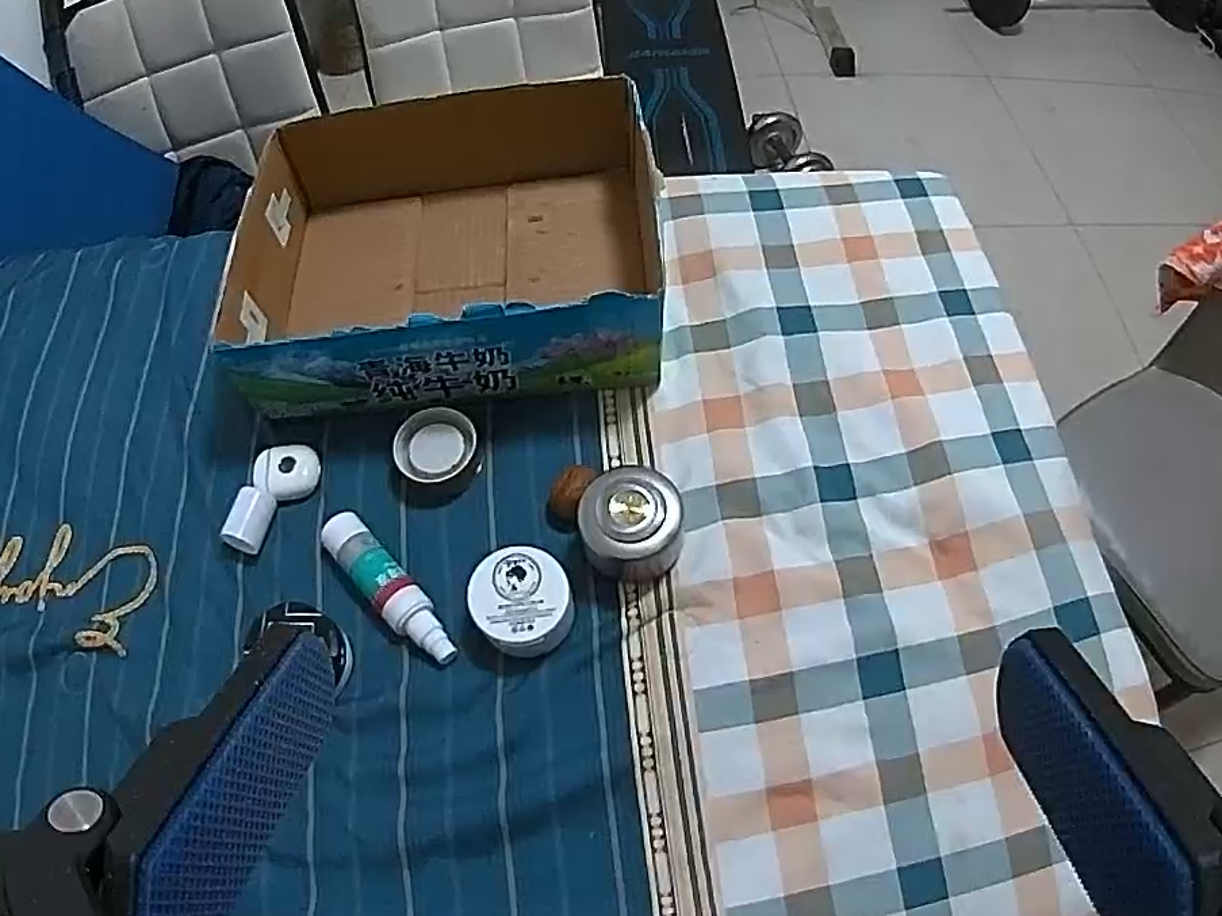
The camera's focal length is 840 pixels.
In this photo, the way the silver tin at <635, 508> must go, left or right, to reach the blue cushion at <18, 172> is left.
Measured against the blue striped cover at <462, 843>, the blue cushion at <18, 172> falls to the left in the image.
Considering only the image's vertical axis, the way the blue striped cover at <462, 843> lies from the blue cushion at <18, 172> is down.
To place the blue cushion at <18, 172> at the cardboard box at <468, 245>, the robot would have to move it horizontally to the right in the image.
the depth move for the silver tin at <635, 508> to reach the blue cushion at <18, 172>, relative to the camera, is farther
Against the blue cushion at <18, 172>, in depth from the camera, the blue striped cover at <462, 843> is closer.
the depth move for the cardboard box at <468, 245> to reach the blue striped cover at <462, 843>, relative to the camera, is closer
